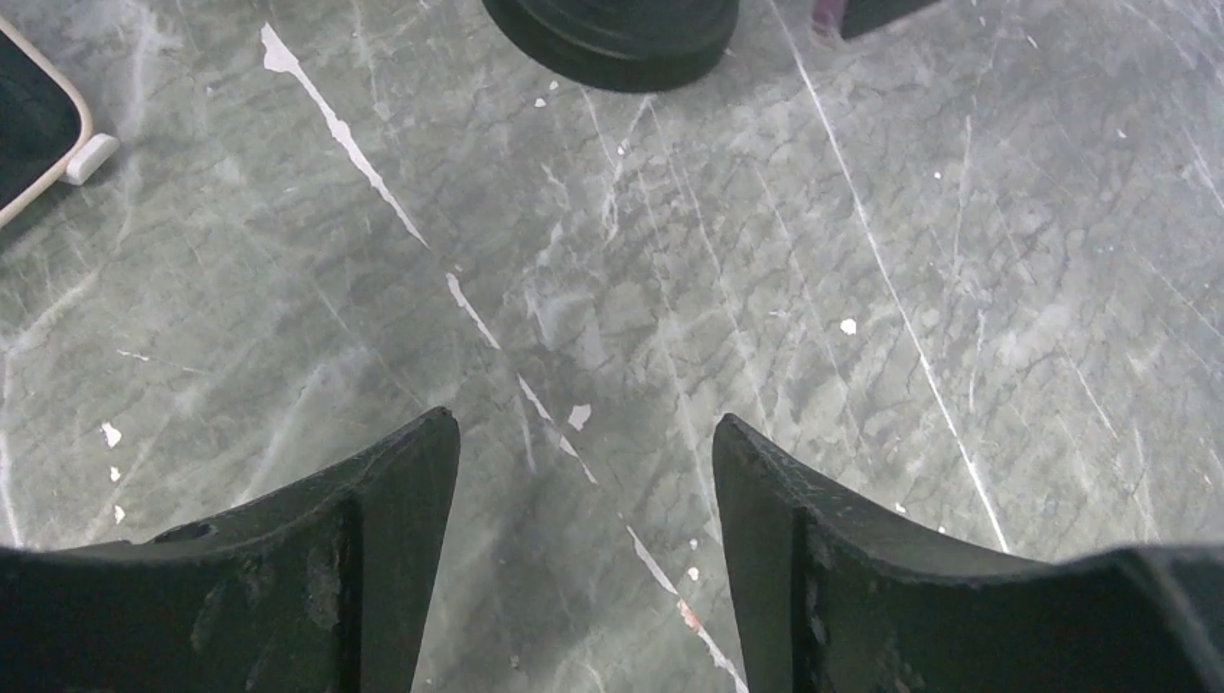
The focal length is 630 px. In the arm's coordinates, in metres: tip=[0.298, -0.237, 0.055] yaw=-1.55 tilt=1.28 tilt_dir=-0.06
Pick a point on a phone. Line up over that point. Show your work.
Phone: at (52, 150)
Spot straight below the gripper: (552, 463)
Offset right in the picture: about -0.145 m
Offset up in the picture: about 0.073 m
Picture right, in the arm's axes = (cos(yaw), sin(yaw)) = (cos(-1.55), sin(-1.55)) = (0.021, -1.000)
Picture up, in the arm's axes = (-sin(yaw), cos(yaw)) = (1.000, 0.021)
Move = offset right * picture right + offset up * picture up = -0.145 * (0.021, -1.000) + 0.073 * (1.000, 0.021) = (0.070, 0.147) m
Goal = tip + move = (0.298, -0.237) + (0.070, 0.147) = (0.368, -0.090) m
Distance to move = sqrt(0.070^2 + 0.147^2) = 0.163 m
Lined up before moving (within 0.02 m)? 0.163 >= 0.02, so no
